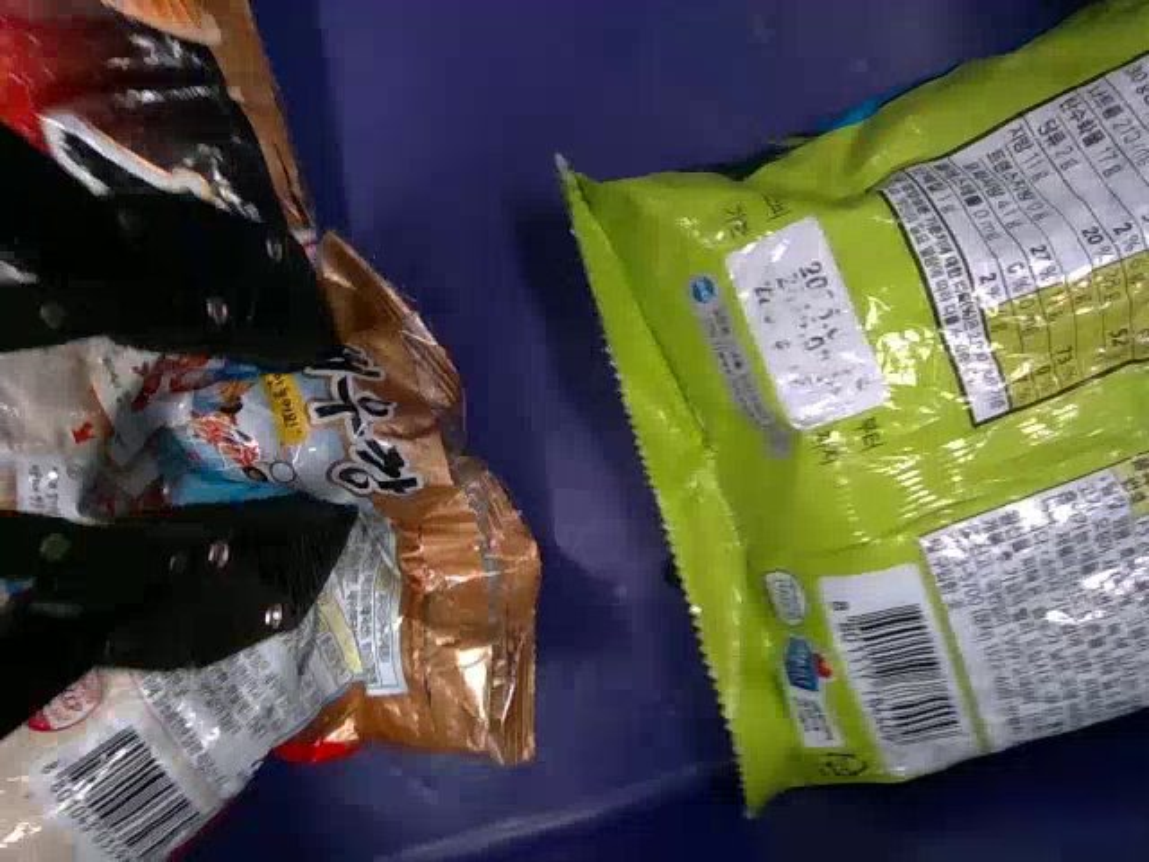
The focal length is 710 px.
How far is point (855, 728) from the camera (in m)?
0.160
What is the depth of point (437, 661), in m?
0.154
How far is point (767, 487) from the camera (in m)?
0.159
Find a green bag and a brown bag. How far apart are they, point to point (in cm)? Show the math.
Green bag: pixel (790, 521), depth ~ 15.6 cm
Brown bag: pixel (471, 620), depth ~ 15.4 cm
Offset across the image ~ 7.3 cm
Depth offset = 15.6 - 15.4 = 0.2 cm
Total distance = sqrt(offset across the image**2 + depth offset**2) = sqrt(7.3**2 + 0.2**2) = 7.3 cm
